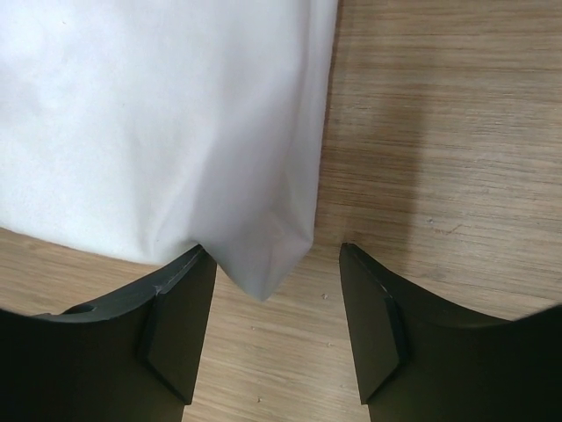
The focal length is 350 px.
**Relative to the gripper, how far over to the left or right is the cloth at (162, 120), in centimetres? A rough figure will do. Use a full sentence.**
Lining my fingers up with the cloth at (162, 120) takes a sideways move of 4 centimetres to the left.

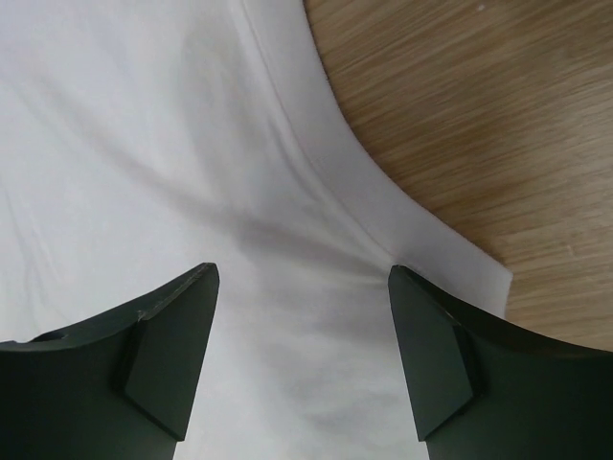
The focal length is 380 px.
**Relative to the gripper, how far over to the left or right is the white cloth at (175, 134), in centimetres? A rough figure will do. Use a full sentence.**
Lining my fingers up with the white cloth at (175, 134) takes a sideways move of 6 centimetres to the left.

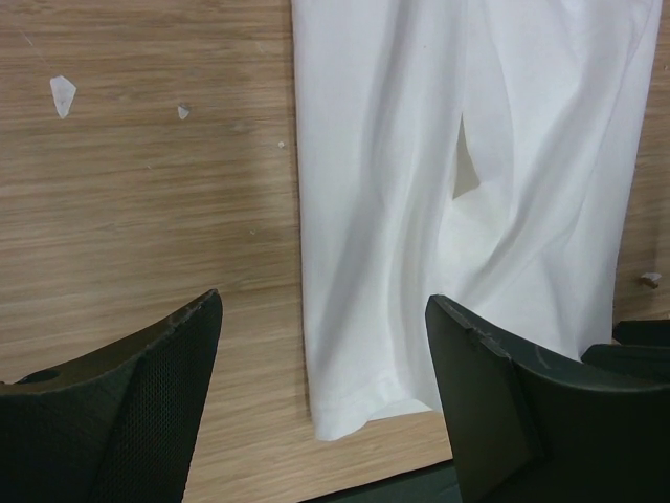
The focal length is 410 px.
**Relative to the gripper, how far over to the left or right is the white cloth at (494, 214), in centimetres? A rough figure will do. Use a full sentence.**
Lining my fingers up with the white cloth at (494, 214) takes a sideways move of 9 centimetres to the right.

